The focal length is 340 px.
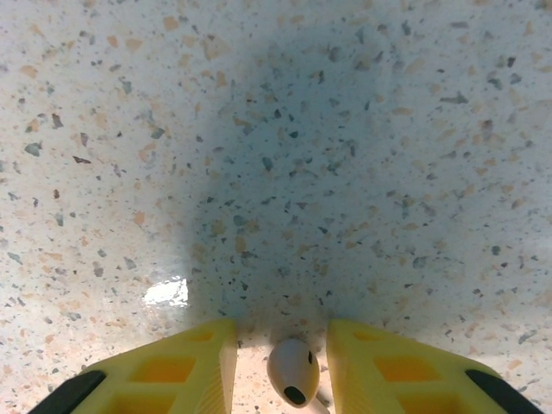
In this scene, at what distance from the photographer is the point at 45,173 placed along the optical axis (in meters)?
0.083

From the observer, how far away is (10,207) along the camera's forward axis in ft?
0.284

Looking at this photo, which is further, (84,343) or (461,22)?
(84,343)

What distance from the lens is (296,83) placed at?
71mm

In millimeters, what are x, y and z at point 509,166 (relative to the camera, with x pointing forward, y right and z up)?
(73, 51, 10)

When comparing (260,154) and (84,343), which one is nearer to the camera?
(260,154)

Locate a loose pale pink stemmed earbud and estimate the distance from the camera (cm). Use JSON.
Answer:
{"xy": [292, 373], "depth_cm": 8.3}

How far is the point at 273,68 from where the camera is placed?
2.78 inches

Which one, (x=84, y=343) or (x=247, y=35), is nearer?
(x=247, y=35)

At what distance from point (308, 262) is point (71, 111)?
0.066 meters

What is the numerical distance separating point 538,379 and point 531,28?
8.8 cm

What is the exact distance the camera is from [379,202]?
7.8cm

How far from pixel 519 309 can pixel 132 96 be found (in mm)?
107

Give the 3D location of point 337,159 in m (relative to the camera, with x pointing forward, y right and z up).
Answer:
(0.076, 0.014, 0.012)

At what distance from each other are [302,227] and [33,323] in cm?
8.5

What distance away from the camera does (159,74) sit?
0.239 feet

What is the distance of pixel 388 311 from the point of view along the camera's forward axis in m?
0.088

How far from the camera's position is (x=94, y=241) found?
0.088m
